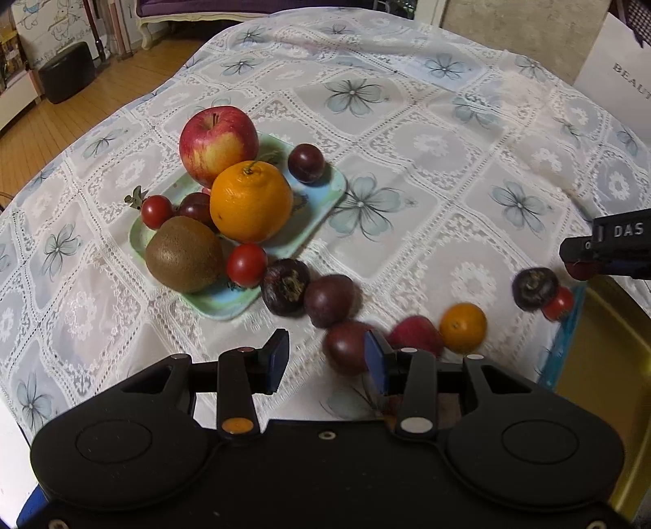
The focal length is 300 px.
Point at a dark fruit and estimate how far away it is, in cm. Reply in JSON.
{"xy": [285, 287], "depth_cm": 21.7}
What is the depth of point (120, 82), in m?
1.228
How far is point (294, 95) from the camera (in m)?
0.332
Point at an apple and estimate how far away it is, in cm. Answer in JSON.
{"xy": [218, 143], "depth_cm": 22.7}
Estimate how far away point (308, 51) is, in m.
0.495
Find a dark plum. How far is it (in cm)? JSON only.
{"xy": [346, 346], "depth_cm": 19.3}
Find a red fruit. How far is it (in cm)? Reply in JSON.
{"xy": [417, 336], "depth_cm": 19.3}
